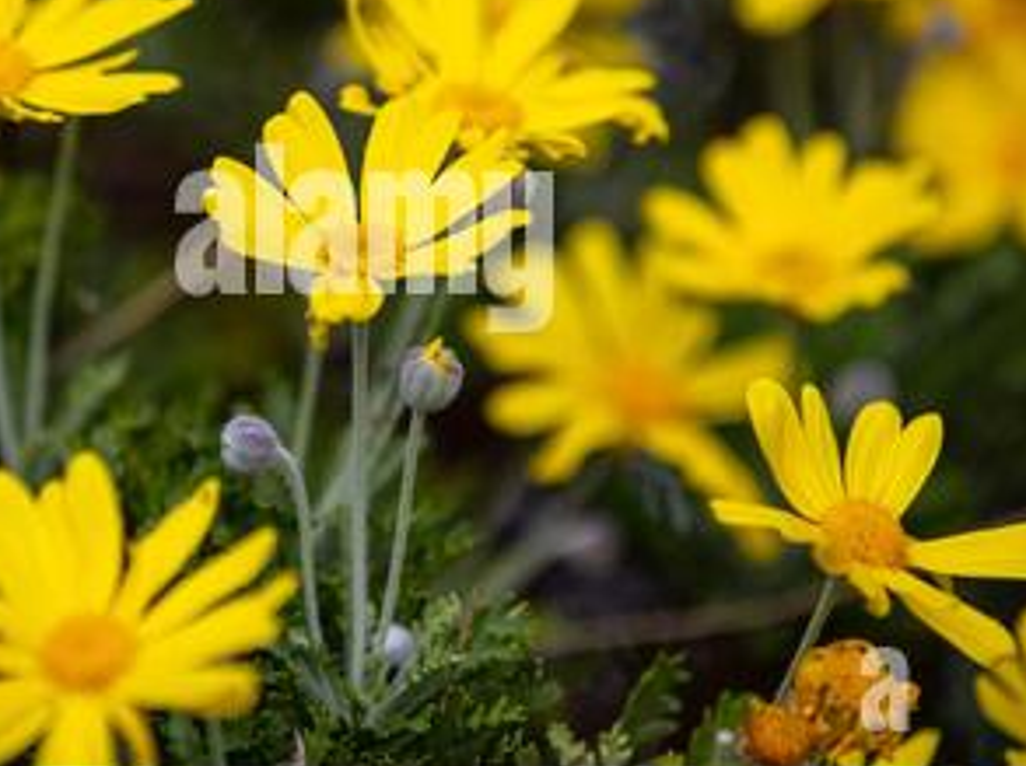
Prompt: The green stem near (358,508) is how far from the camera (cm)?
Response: 38.5

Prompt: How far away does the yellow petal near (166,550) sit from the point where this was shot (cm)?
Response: 36.3

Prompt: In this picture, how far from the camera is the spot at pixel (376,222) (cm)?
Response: 38.4

